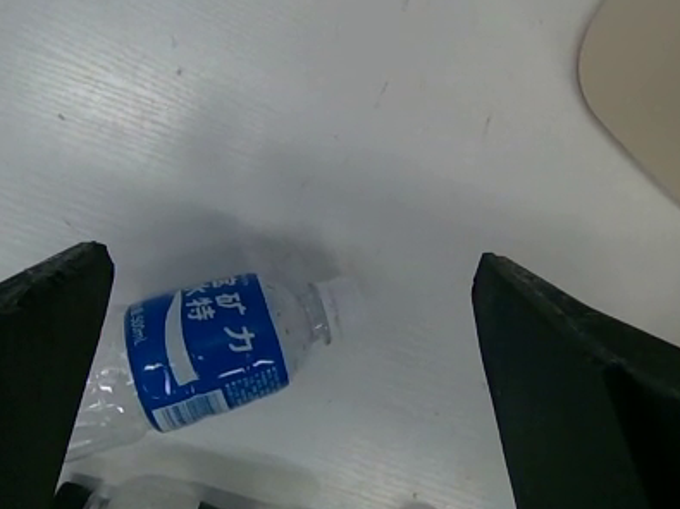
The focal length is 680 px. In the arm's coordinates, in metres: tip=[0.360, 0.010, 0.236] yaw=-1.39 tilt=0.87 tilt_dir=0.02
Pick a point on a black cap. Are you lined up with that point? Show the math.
Black cap: at (73, 496)
Spot straight below the gripper: (230, 205)
Offset right in the image: about -0.081 m
Offset up in the image: about -0.151 m
Image right, in the arm's axes = (cos(yaw), sin(yaw)) = (cos(-1.39), sin(-1.39)) = (0.180, -0.984)
Image up, in the arm's axes = (-sin(yaw), cos(yaw)) = (0.984, 0.180)
Move = offset right * image right + offset up * image up = -0.081 * (0.180, -0.984) + (-0.151) * (0.984, 0.180) = (-0.163, 0.053) m
New position = tip + move = (0.360, 0.010) + (-0.163, 0.053) = (0.197, 0.063) m
Length of the move = sqrt((-0.163)^2 + 0.053^2) = 0.171 m
Lined up (within 0.02 m)? 0.171 >= 0.02, so no
